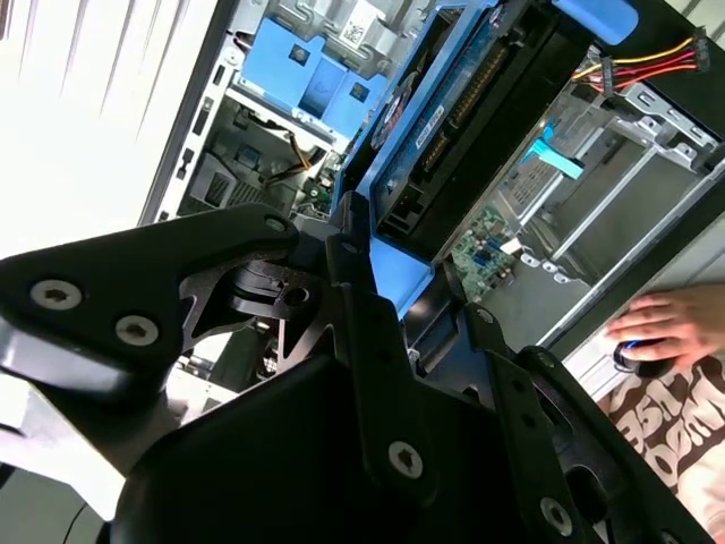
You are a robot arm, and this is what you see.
Query: What's farther from the viewpoint: the disk at x=453, y=125 or the spot at x=605, y=73?
Result: The spot at x=605, y=73.
Query: What's farther from the viewpoint: the spot at x=105, y=371 or the spot at x=381, y=235?
Result: The spot at x=381, y=235.
Query: What's farther from the viewpoint: the spot at x=461, y=316 or the spot at x=105, y=407?
Result: The spot at x=461, y=316.
Query: What's farther from the viewpoint: the spot at x=431, y=143 or the spot at x=144, y=84?
Result: The spot at x=144, y=84.
Query: The spot at x=105, y=407 from the spot at x=431, y=143, distance? Report lengths in centimetres.
Result: 11.0 cm.
